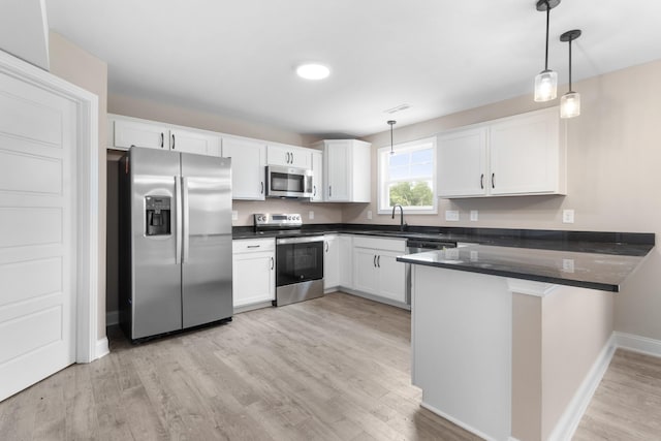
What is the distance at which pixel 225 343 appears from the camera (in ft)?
8.93

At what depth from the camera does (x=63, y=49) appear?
219cm

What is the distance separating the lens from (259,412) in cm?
177

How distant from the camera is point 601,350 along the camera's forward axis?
232cm

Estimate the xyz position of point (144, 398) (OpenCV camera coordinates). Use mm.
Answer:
(-1126, 1073, 1905)

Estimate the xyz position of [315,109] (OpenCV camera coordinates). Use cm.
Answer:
(-17, -128, 364)

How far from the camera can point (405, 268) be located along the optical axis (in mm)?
3602

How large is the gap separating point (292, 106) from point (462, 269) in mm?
2773

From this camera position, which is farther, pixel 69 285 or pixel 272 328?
pixel 272 328

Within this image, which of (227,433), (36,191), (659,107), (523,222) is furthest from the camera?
(523,222)

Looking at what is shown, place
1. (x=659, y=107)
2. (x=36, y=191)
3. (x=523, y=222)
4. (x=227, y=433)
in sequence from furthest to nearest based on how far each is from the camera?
(x=523, y=222), (x=659, y=107), (x=36, y=191), (x=227, y=433)

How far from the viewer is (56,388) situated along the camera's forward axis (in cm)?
202

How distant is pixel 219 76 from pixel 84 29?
37.8 inches

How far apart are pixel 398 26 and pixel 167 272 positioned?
2671mm

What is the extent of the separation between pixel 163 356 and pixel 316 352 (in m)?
1.20

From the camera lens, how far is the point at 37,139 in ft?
6.91

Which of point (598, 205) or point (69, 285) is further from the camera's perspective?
point (598, 205)

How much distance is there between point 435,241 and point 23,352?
11.0 feet

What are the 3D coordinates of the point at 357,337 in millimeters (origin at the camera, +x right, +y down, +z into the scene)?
(247, 1055, 2852)

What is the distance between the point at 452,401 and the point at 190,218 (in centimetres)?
253

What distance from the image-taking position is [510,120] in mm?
2998

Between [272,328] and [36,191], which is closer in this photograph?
[36,191]

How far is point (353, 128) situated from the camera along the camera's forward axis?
443 centimetres
